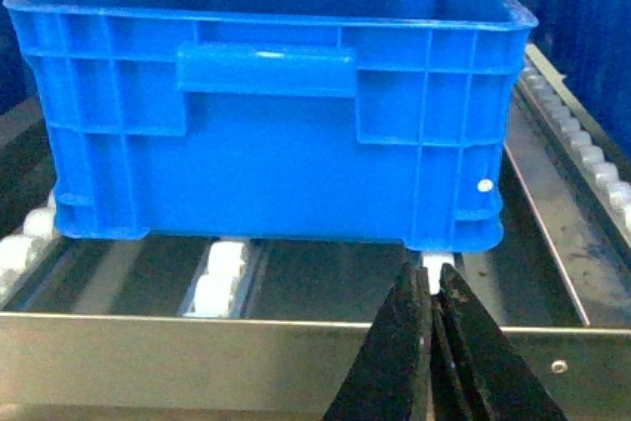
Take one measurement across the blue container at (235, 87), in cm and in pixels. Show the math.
True size ≈ 29.1 cm
Opposite edges: (38, 81), (508, 97)
Size in the image = √((508 - 38)² + (97 - 81)²) = 470 px
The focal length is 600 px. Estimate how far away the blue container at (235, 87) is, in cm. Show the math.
Distance = focal length × true size / size in the image = 600 × 29.1 / 470 = 37.1 cm
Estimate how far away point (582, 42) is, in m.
0.712
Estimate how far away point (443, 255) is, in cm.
41.8
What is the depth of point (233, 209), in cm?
40.9
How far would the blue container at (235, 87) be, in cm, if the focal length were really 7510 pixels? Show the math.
Distance = focal length × true size / size in the image = 7510 × 29.1 / 470 = 465.0 cm
